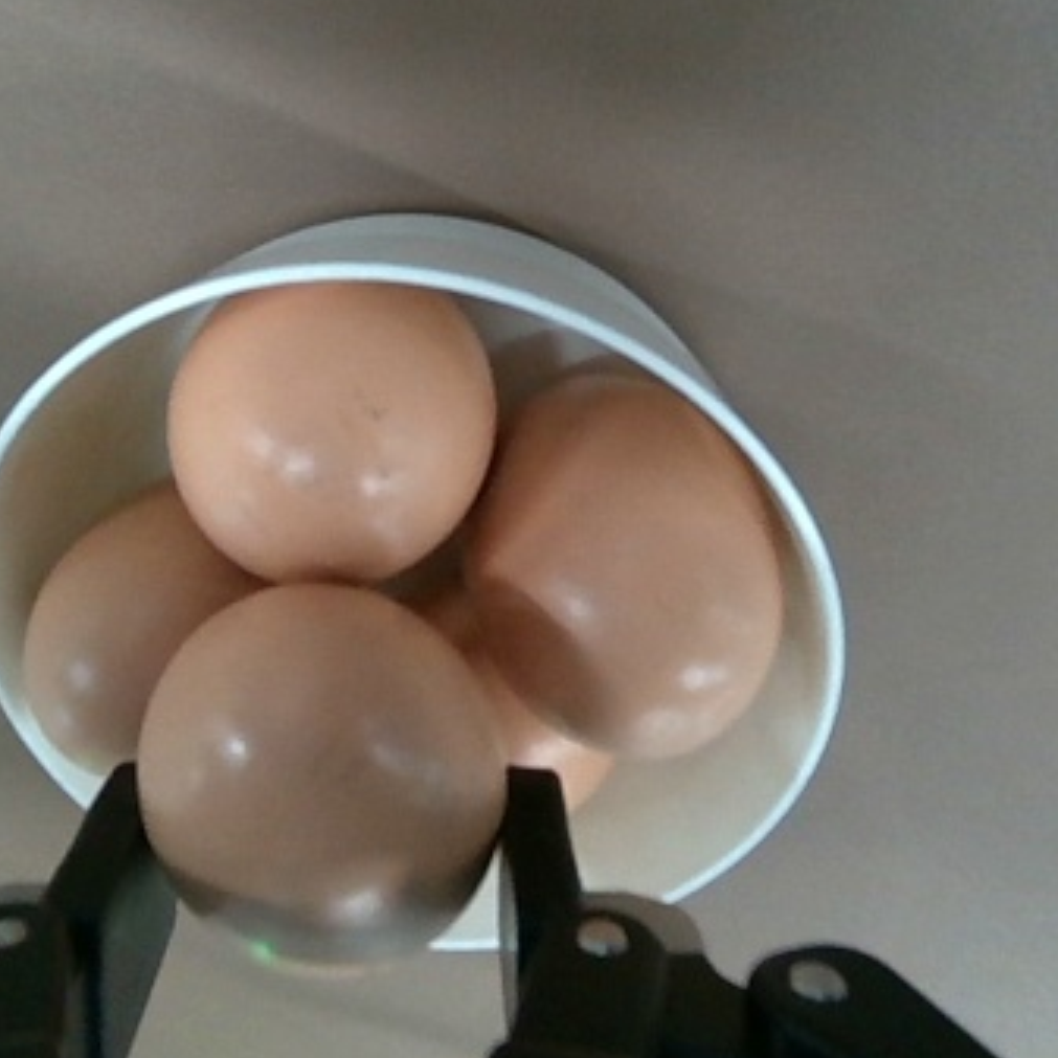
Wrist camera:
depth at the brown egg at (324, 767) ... 13.1 cm.
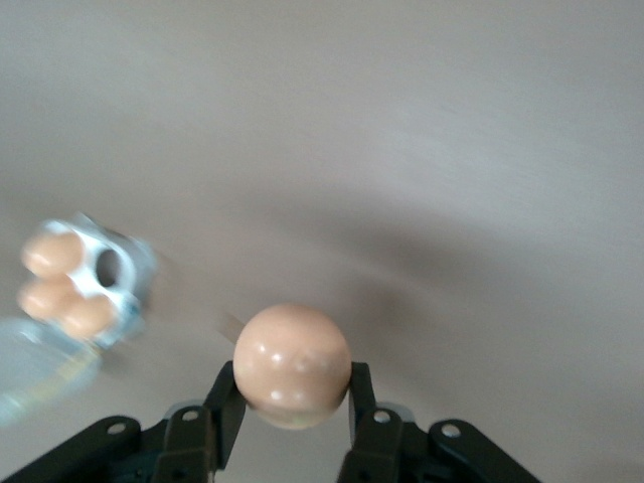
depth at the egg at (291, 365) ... 12.9 cm.
